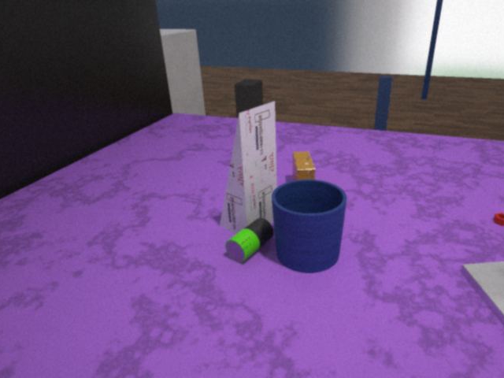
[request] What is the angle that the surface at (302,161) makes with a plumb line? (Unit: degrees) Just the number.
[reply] 90
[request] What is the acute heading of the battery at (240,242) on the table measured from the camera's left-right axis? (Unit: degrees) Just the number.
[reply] 52
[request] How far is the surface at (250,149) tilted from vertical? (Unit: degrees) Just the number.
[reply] 0
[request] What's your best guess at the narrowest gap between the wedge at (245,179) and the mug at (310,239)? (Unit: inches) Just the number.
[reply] 1.5
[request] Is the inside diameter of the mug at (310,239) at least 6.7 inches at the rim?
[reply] no
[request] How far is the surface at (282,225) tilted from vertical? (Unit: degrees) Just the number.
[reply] 3
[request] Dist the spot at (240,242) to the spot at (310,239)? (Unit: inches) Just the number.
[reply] 3.5
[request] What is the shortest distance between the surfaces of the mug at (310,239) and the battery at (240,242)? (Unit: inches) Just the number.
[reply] 0.3
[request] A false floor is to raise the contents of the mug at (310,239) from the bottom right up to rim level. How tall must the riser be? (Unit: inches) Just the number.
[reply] 3.0
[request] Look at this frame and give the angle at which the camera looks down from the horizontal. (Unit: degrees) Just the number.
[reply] 28
